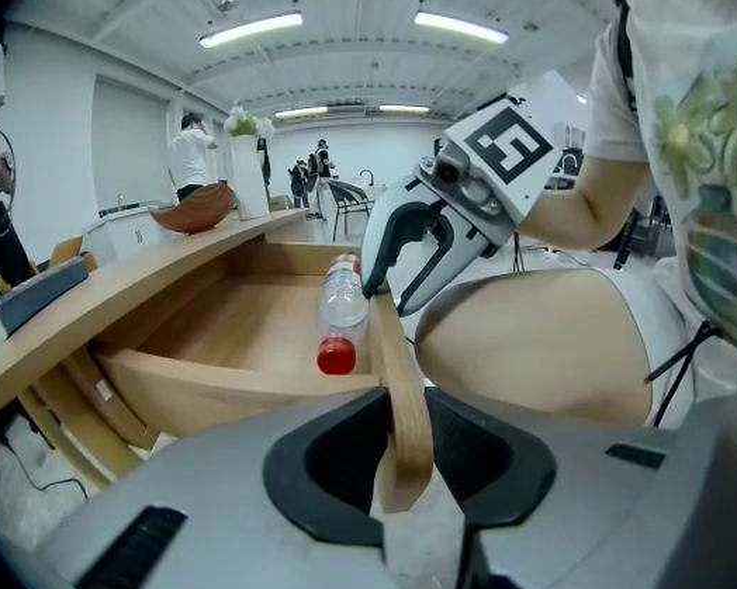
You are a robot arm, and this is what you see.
> how far away is point (518, 177) from the camera in this shot
(a) 3.7 cm (b) 8.0 cm (c) 5.4 cm (d) 11.8 cm
d
> Out of point (329, 256) and point (260, 217), which one is the farther away?
(a) point (329, 256) (b) point (260, 217)
b
> Could you work out the distance between point (260, 217) and point (408, 309)?
(a) 96.7 cm (b) 57.9 cm (c) 161.5 cm (d) 269.7 cm
b
> Quick sanity check: point (248, 124) more than 97 cm out from the camera?
(a) Yes (b) No
b
> camera to point (207, 250) distance pls
(a) 13.2 cm (b) 8.5 cm (c) 20.7 cm (d) 5.4 cm
c
> Do you think point (348, 217) or point (408, 309) is closer to the camera?
(a) point (408, 309) (b) point (348, 217)
a
